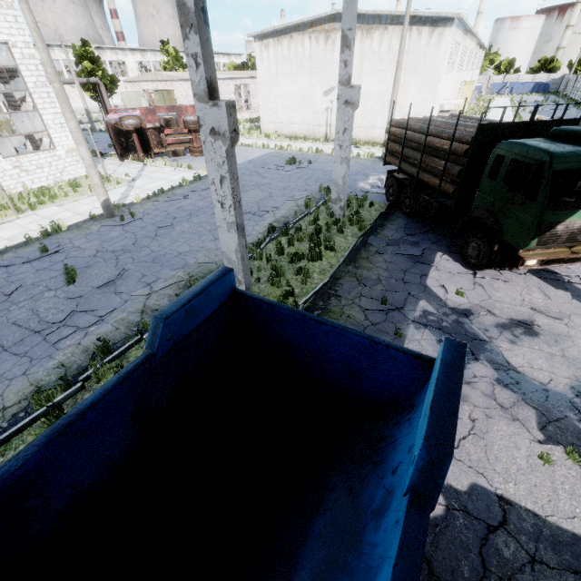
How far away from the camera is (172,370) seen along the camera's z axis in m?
3.22

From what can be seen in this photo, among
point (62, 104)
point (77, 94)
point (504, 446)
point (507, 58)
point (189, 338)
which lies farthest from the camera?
point (507, 58)

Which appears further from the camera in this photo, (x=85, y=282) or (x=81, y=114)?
(x=81, y=114)

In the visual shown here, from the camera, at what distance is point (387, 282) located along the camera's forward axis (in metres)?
8.96

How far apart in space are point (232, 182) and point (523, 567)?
770 cm

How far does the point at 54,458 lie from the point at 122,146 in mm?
25707

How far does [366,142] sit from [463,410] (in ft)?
85.3

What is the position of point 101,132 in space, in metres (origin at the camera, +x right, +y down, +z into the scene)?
(-23.37, -19.56, 35.88)

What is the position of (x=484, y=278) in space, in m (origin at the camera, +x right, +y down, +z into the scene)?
(6.04, -0.38, 9.05)

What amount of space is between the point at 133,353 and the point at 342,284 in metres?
5.95

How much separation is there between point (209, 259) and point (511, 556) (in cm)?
987

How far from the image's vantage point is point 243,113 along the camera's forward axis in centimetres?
4103

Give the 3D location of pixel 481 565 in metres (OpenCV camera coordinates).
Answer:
(2.52, 3.62, 3.83)

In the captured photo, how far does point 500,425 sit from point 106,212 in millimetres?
15996

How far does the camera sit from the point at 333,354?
346cm

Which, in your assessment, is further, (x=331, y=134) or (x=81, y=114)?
(x=81, y=114)

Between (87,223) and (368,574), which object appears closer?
(368,574)

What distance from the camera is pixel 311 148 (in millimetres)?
23578

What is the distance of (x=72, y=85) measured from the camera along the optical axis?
50344 millimetres

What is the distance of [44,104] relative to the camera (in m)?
17.1

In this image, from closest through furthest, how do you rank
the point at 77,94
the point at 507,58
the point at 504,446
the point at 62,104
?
the point at 504,446, the point at 62,104, the point at 77,94, the point at 507,58

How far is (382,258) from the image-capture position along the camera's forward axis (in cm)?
1016

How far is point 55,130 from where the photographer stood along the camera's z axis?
704 inches
